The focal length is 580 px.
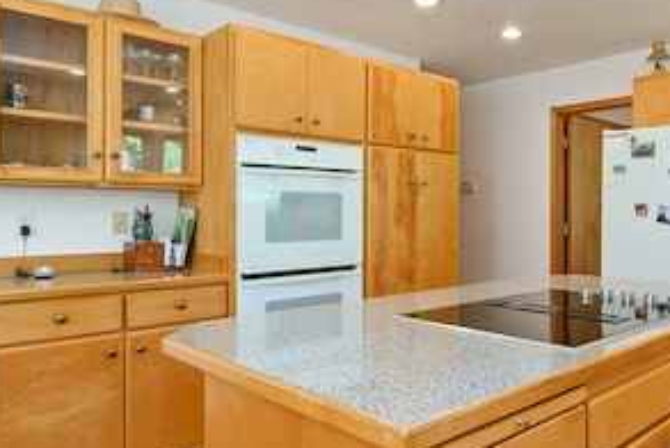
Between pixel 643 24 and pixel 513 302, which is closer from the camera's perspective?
pixel 513 302

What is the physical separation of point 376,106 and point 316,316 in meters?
2.09

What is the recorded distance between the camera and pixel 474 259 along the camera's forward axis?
514cm

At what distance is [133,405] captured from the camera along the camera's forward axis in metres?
2.75

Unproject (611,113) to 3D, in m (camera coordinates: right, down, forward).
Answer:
(2.81, -1.12, 5.34)

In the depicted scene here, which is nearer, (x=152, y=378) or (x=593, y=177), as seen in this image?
(x=152, y=378)

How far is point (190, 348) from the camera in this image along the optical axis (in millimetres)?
1305

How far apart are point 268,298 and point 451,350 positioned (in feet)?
6.51

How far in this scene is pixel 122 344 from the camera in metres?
2.72

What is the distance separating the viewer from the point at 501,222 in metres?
4.90

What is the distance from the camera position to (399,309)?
1.68 meters

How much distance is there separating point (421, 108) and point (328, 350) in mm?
2707

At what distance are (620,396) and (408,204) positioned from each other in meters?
2.54

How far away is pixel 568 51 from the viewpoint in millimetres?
3960

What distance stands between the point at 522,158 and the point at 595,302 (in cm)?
334

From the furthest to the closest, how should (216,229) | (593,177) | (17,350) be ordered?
(593,177), (216,229), (17,350)

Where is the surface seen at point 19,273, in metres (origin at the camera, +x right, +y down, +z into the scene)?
(-1.35, 0.22, 3.01)

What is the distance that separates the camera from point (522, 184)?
4.71 m

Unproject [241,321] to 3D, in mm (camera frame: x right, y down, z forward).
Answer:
(-213, 249, 1585)

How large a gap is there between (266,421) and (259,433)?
1.5 inches

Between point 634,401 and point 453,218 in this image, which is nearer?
point 634,401

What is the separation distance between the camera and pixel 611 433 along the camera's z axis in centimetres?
109

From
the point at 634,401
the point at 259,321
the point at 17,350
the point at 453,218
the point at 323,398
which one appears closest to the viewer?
the point at 323,398
